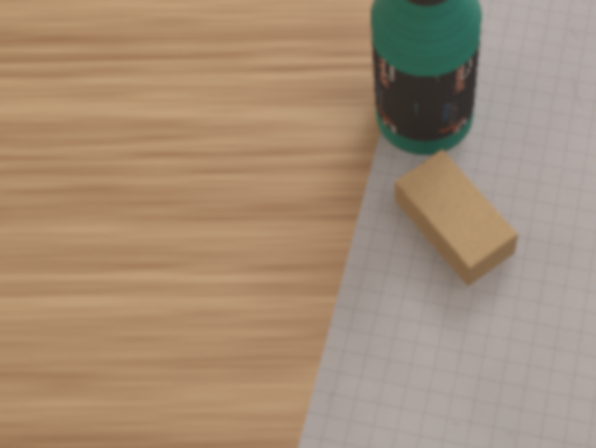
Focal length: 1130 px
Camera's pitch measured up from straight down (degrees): 27 deg
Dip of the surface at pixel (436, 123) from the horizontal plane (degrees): 90 deg
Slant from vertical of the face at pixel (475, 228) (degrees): 90 deg
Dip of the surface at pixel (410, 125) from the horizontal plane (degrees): 90 deg
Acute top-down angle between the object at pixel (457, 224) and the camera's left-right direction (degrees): 55 deg
